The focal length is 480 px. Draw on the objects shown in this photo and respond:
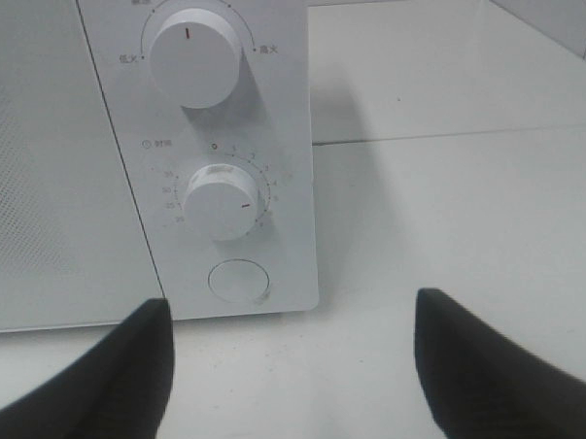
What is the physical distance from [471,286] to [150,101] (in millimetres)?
241

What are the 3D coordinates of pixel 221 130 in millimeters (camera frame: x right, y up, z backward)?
(-34, 42, -227)

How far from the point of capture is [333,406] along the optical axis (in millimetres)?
270

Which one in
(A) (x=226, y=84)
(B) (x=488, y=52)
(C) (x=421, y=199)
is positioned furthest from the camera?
(B) (x=488, y=52)

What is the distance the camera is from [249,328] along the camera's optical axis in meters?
0.318

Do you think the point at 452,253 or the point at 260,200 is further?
the point at 452,253

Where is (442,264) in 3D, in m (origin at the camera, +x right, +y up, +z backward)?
(0.107, -0.032, -0.353)

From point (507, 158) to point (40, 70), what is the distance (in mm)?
405

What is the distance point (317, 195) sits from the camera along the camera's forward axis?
0.431 metres

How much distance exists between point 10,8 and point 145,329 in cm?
15.4

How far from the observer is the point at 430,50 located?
710 millimetres

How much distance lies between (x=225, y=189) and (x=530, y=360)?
0.545ft

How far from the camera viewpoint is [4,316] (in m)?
0.293

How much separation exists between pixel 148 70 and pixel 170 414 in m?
0.184

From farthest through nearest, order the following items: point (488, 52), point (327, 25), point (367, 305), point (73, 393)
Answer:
point (327, 25)
point (488, 52)
point (367, 305)
point (73, 393)

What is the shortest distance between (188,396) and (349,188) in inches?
9.06

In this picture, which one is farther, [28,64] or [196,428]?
[196,428]

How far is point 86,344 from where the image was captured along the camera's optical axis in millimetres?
89

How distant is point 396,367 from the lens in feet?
0.941

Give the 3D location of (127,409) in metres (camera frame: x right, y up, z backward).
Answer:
(-0.034, -0.039, -0.101)

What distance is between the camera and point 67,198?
0.812ft

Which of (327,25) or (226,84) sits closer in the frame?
(226,84)

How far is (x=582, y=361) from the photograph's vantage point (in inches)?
11.12
